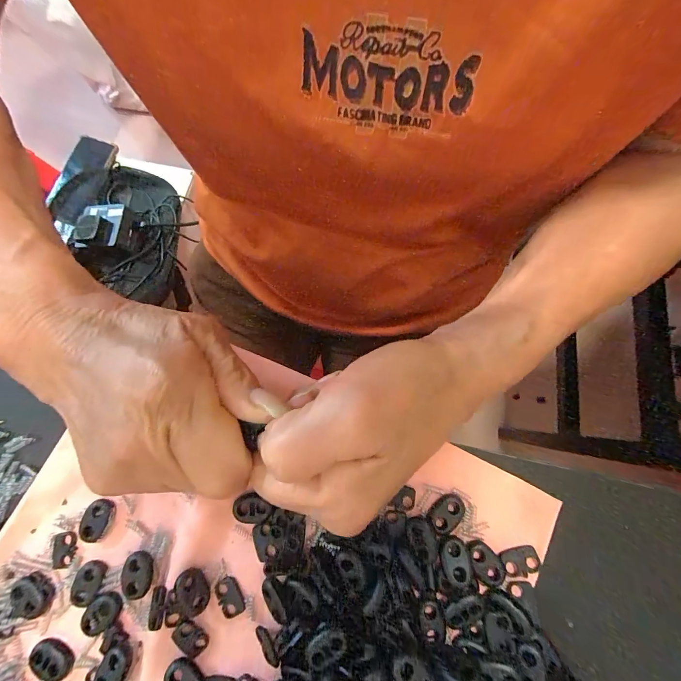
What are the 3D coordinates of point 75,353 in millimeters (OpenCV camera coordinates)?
(-111, 5, 139)

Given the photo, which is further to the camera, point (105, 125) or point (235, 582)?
point (105, 125)

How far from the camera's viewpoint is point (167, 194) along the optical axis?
560 mm

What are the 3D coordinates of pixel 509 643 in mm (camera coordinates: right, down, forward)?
(79, 141, 154)

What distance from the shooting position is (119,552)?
182mm

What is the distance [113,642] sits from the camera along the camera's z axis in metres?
0.169

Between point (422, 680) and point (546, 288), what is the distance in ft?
0.624

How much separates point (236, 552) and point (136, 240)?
0.513 meters

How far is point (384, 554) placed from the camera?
16.7 cm

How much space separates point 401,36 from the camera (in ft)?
0.502

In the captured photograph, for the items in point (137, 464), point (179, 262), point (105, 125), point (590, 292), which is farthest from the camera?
point (105, 125)

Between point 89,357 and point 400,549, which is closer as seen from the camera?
point 89,357

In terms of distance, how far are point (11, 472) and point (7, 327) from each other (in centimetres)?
10.5

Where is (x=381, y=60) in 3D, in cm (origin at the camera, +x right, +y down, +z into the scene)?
(2.0, -13.5, 16.0)

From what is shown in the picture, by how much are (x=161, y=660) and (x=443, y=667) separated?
13.7 centimetres

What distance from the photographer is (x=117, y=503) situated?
186mm

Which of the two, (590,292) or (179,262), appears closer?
(590,292)

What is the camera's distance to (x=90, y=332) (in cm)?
14.2

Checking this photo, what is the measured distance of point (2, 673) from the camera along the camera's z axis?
6.60 inches

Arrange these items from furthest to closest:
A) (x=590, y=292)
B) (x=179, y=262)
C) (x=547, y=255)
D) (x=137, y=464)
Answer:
(x=179, y=262)
(x=547, y=255)
(x=590, y=292)
(x=137, y=464)

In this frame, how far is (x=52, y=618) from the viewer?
0.177 meters

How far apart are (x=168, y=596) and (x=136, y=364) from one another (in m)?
0.129
